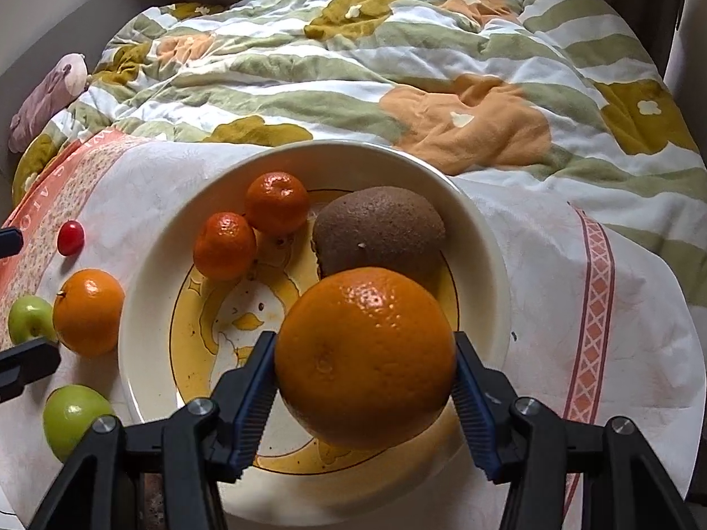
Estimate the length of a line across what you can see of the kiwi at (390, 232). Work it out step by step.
Physical size ≈ 5.9 cm
Endpoints: (313, 229), (444, 235)
Size in the image = √((444 − 313)² + (235 − 229)²) = 131 px
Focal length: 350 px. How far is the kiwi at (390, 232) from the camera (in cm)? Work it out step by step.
Distance = focal length × physical size ÷ size in the image = 350 × 5.9 ÷ 131 = 15.8 cm
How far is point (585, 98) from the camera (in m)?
0.439
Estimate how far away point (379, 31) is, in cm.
61.0
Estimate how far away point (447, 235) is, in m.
0.165
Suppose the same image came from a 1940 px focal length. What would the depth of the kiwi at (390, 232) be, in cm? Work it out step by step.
Distance = focal length × physical size ÷ size in the image = 1940 × 5.9 ÷ 131 = 87.4 cm
